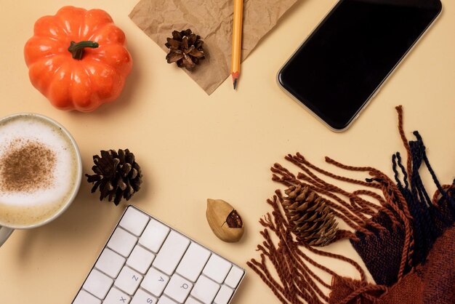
need distance the pumpkin stem at (81, 48) to the small pine cone at (309, 216)
Reply in plain English. Answer: The Euclidean distance from the pumpkin stem at (81, 48) to the small pine cone at (309, 216) measures 8.4 in.
What is the true 3D distance from the orange pumpkin at (78, 58) to the keyboard key at (171, 252)? Reply in plain English. Answer: The Euclidean distance from the orange pumpkin at (78, 58) to the keyboard key at (171, 252) measures 6.4 in.
Estimate depth: the orange pumpkin. Reply in plain English. Answer: The camera is separated from the orange pumpkin by 22.1 in.
how far is it point (54, 73) to point (444, 184)
Reply in plain English. Answer: The real-world distance between point (54, 73) and point (444, 184) is approximately 12.5 in.
does the camera sit more than 38 in from the small pine cone at (309, 216)
Yes or no? Answer: No
distance point (109, 206) and point (176, 38)
Reply in plain English. Answer: A string stretched from point (109, 206) to point (176, 38) would measure 5.6 in.
